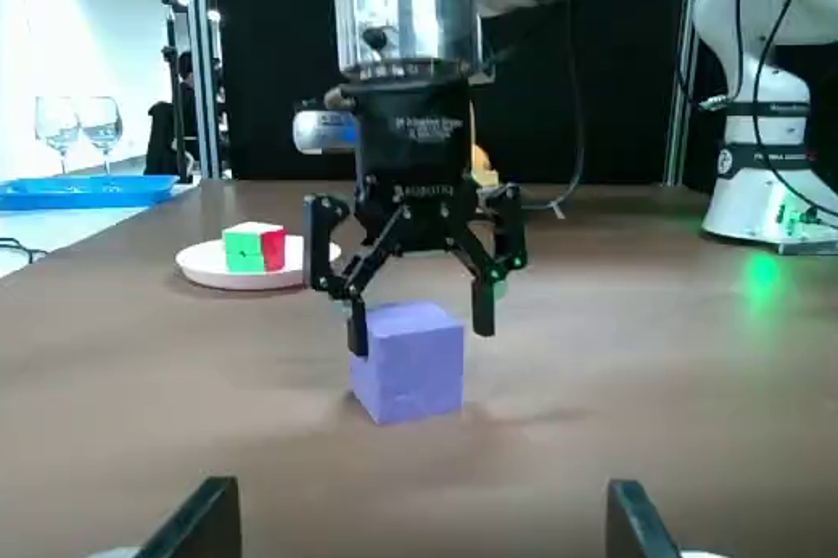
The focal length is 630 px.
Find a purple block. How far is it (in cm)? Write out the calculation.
Pixel: (409, 380)
Edges: (407, 304), (407, 420)
Span in pixels = 420 - 304 = 116 px
Actual span ≈ 7.7 cm
Distance from the camera = focal length * actual span / span in pixels = 630 * 7.7 / 116 = 41.8 cm
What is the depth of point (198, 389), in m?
0.438
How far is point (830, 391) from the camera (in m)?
0.460
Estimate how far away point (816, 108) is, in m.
0.943
